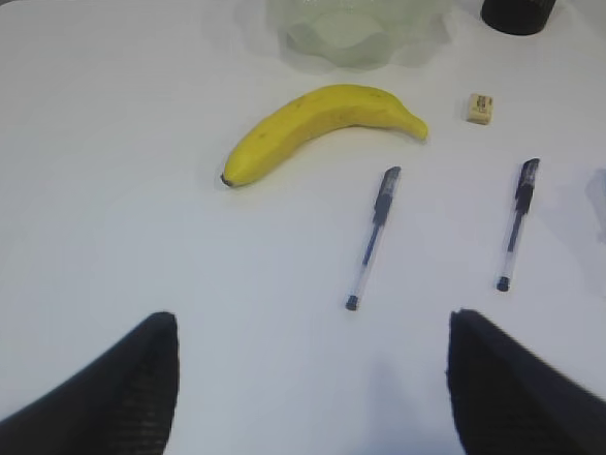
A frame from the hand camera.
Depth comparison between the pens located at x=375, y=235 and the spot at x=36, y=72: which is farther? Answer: The spot at x=36, y=72.
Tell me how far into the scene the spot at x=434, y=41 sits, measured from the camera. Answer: 59.7 cm.
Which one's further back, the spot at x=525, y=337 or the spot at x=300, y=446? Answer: The spot at x=525, y=337.
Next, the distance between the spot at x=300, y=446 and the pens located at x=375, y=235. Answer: 17.3 cm.
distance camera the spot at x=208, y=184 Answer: 45.1 cm.
